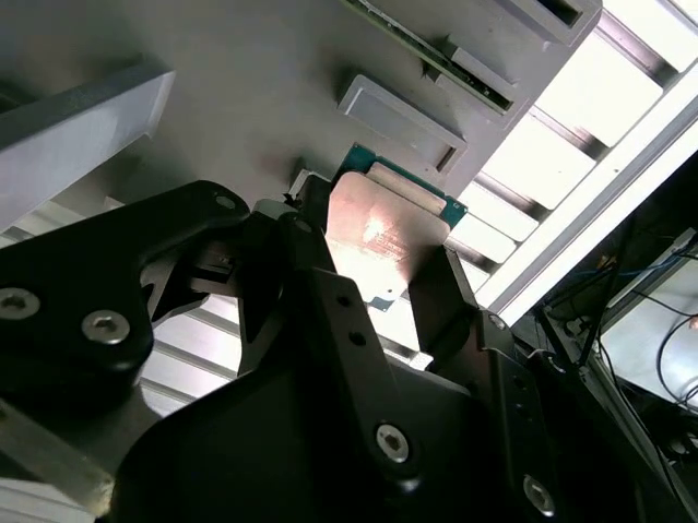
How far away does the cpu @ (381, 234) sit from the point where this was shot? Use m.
0.144
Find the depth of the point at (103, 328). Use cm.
6.4
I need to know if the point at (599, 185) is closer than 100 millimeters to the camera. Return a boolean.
false
